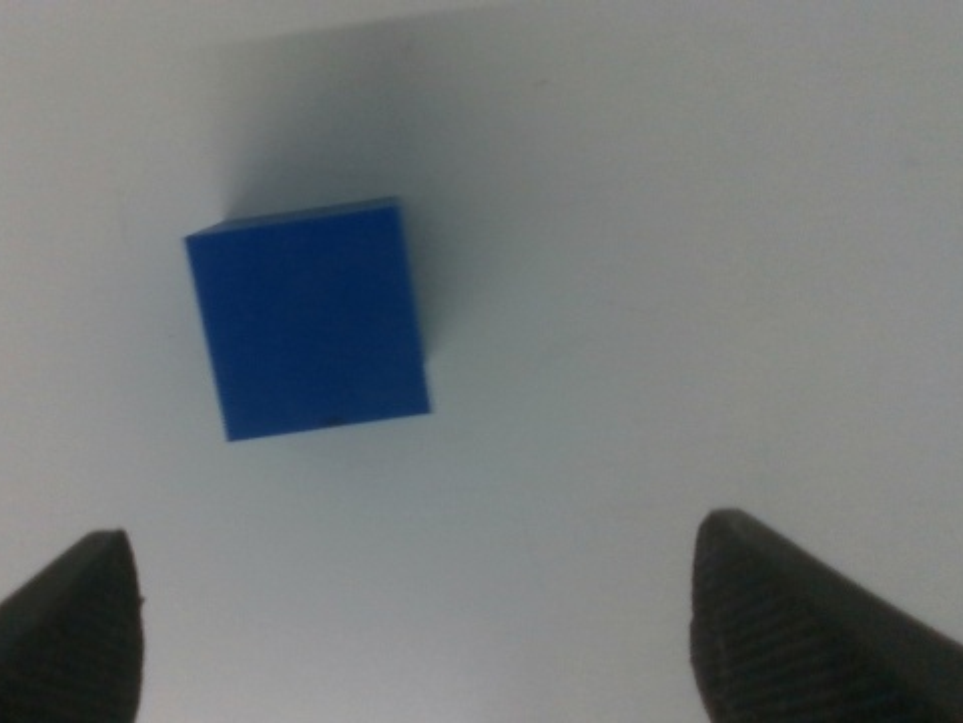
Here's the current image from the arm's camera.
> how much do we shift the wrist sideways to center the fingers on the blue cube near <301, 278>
0.9 inches to the left, more or less.
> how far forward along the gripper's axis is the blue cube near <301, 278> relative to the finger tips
Around 3.8 inches to go.
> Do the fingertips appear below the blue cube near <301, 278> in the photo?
Yes.
